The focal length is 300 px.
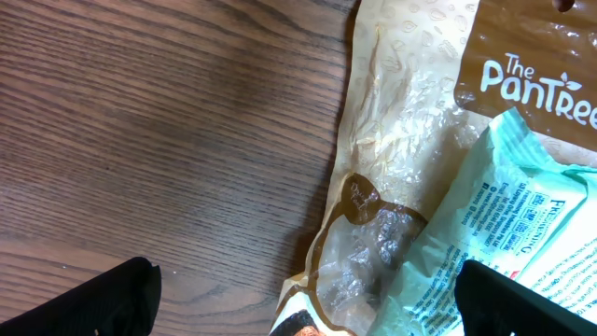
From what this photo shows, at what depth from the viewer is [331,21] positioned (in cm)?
13.4

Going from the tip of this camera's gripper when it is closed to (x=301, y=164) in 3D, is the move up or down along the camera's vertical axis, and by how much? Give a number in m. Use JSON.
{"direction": "up", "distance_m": 0.036}

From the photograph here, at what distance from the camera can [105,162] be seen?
6.38 inches

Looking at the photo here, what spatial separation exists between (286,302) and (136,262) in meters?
0.092

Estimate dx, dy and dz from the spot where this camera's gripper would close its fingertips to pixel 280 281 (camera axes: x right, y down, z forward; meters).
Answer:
(-0.011, 0.034, 0.088)

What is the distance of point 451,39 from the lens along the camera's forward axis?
115 millimetres

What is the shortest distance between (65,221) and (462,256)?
0.206 m

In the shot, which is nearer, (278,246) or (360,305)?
(360,305)

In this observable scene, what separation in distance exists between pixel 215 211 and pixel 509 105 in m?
0.146

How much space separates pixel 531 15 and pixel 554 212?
0.267 feet

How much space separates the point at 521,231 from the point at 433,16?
0.272 ft

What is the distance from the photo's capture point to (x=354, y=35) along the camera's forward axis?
0.408ft

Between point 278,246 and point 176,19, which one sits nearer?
point 176,19

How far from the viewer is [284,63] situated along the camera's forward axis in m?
0.141

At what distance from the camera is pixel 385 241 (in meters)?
0.133

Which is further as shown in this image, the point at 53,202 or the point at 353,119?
the point at 53,202

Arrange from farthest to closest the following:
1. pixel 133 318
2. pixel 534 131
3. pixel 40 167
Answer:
pixel 40 167
pixel 534 131
pixel 133 318

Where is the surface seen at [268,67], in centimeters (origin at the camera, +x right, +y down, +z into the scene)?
(-1.5, -4.8, 14.2)

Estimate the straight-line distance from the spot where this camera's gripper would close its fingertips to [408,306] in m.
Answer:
0.053

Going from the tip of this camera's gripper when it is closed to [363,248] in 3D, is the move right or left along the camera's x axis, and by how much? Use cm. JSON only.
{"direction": "right", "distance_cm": 3.0}

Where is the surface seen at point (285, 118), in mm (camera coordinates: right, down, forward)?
(-7, -25, 150)

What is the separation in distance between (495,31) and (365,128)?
0.203 feet

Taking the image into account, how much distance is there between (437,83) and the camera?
115 millimetres

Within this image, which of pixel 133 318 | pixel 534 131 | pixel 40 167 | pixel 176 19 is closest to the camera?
pixel 133 318

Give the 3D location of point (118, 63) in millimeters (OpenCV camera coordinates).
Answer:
(-87, -50, 144)

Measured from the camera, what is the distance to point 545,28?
4.69 inches

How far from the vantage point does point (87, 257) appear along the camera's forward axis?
0.184 m
